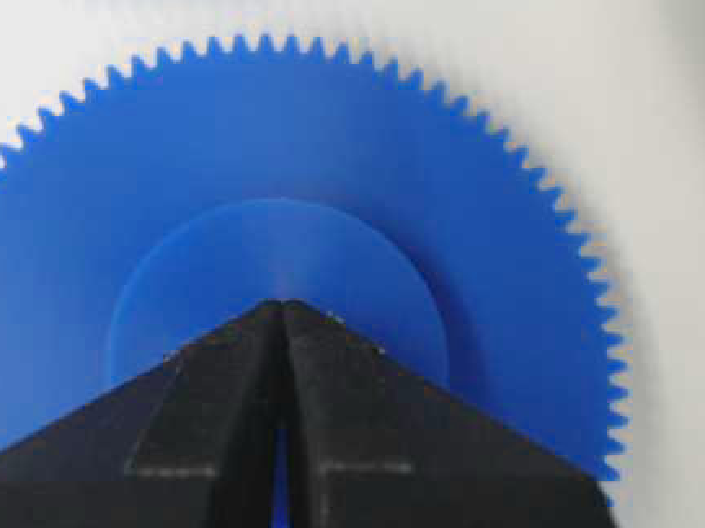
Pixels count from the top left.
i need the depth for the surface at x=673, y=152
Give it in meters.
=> roughly 0.208m
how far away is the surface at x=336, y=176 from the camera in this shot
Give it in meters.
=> roughly 0.178m
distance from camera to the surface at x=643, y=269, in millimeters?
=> roughly 204mm
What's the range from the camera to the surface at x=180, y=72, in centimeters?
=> roughly 17.8cm
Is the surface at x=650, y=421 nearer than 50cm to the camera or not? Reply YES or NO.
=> YES
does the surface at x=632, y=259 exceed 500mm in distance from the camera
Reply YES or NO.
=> NO
